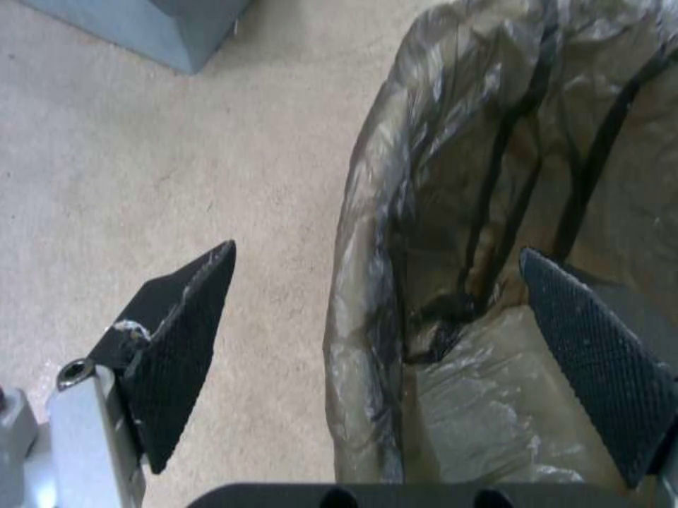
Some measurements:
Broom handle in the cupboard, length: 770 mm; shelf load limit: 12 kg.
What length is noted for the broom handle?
The broom handle's length is noted as 770 mm.
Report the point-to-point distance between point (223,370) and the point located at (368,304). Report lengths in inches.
11.6 inches
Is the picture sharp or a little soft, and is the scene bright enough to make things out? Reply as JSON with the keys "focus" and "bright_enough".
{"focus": "a little soft", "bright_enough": true}
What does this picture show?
Two dark, ribbed gripper fingers are held around the rim of an open container lined with a thin, see-through plastic bag.
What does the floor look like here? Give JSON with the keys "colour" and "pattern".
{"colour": "light beige-grey", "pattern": "plain with faint speckles"}
